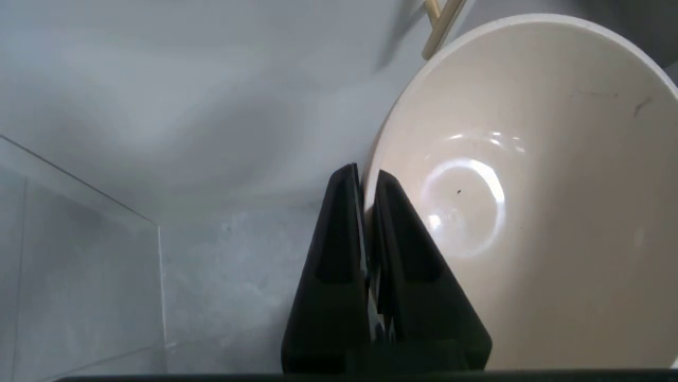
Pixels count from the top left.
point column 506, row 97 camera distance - 155 mm
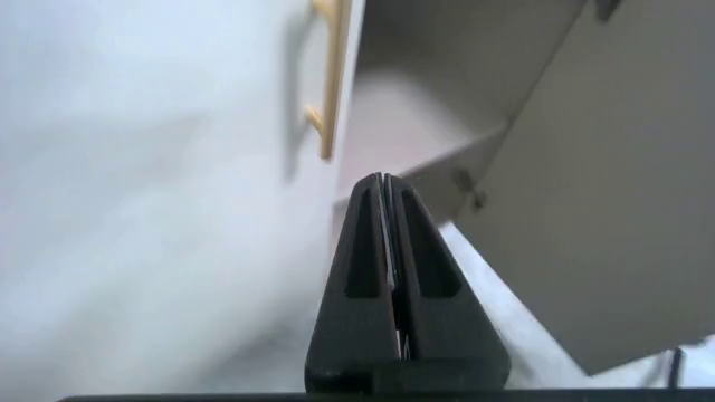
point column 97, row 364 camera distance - 357 mm
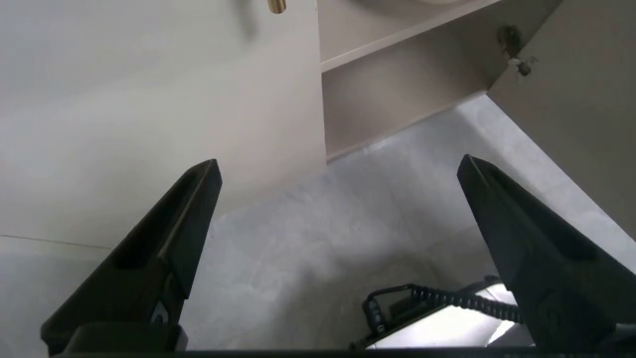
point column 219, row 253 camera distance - 708 mm
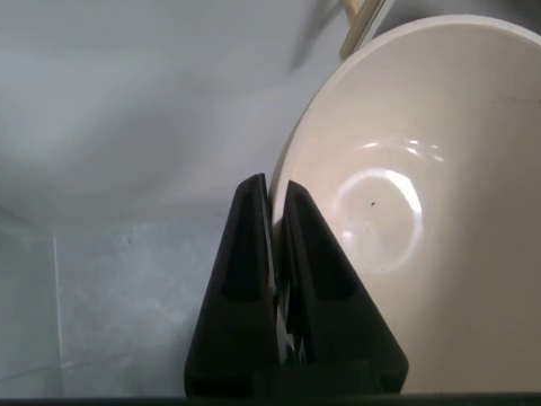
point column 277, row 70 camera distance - 314 mm
